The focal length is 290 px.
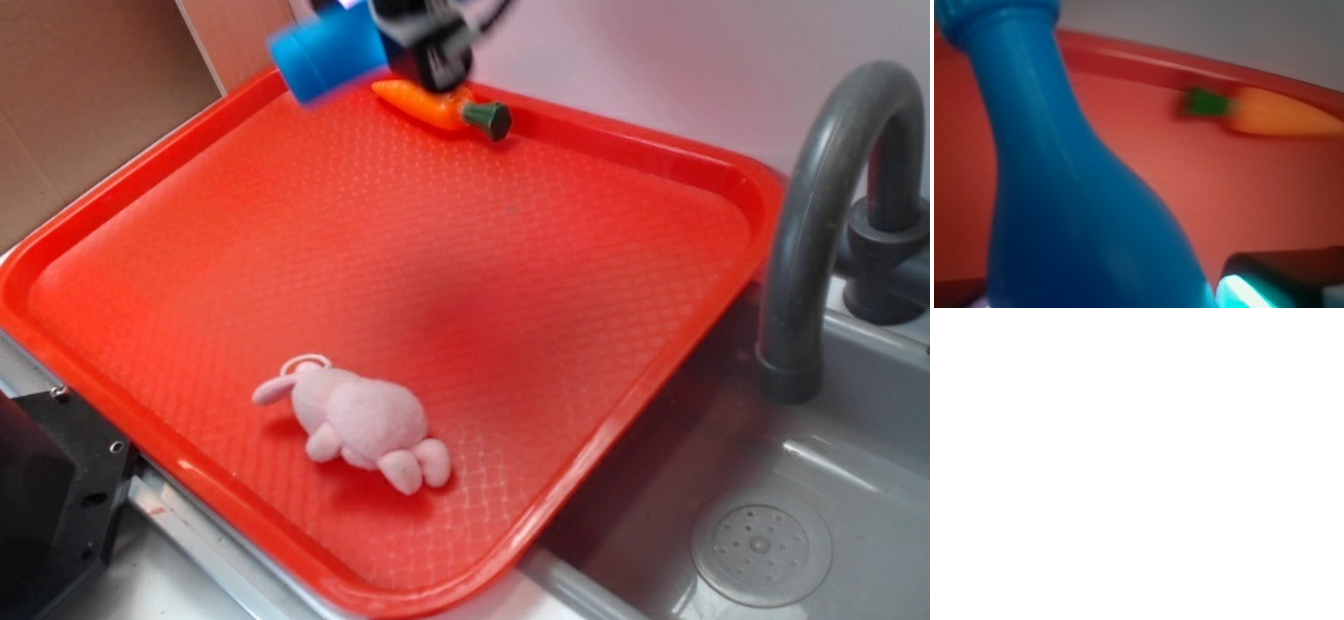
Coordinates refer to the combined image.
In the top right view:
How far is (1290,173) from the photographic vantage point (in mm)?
212

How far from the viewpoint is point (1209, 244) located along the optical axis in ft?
0.635

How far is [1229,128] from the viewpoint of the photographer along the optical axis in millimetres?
211

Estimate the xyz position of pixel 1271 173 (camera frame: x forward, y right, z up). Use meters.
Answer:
(0.209, 0.093, -0.013)

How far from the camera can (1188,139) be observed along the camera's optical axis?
205 mm

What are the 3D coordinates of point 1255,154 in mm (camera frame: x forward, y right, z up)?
(210, 81, 0)

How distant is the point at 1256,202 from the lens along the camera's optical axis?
0.203 meters

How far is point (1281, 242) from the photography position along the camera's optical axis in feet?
0.666

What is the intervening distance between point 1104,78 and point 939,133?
0.364 ft

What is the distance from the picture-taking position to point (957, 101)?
176 mm

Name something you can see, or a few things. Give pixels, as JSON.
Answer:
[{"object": "blue bottle", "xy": [1079, 222]}]

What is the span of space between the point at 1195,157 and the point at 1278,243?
8.4cm

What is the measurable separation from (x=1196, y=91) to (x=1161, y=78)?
0.025 meters

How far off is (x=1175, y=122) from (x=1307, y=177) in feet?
0.344

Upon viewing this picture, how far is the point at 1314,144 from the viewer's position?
0.721ft
